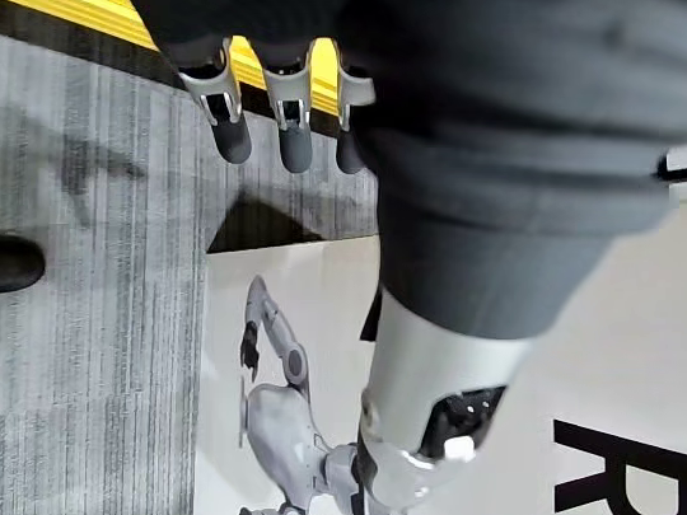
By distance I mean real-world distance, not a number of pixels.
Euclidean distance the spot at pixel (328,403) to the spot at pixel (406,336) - 300 millimeters
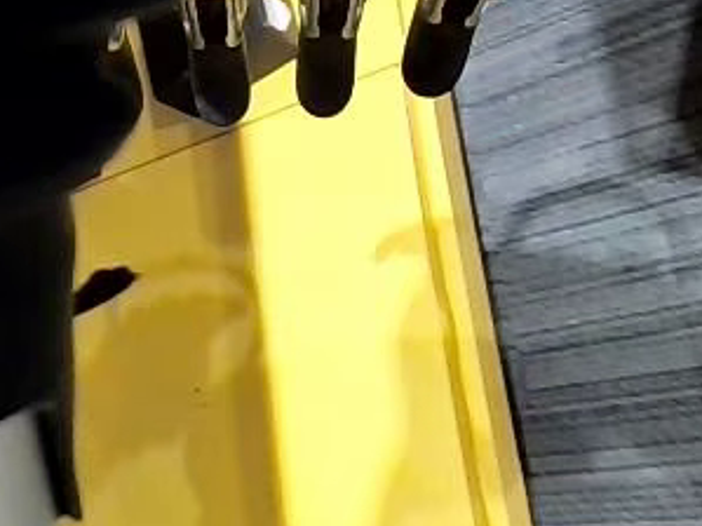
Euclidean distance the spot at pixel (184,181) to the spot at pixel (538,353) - 325 millimeters
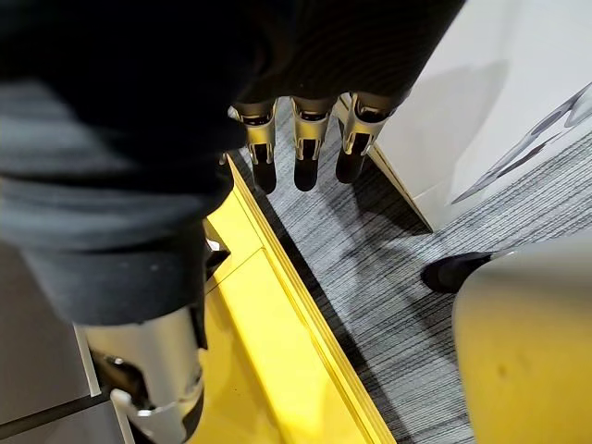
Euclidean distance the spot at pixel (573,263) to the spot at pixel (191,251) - 195 millimeters
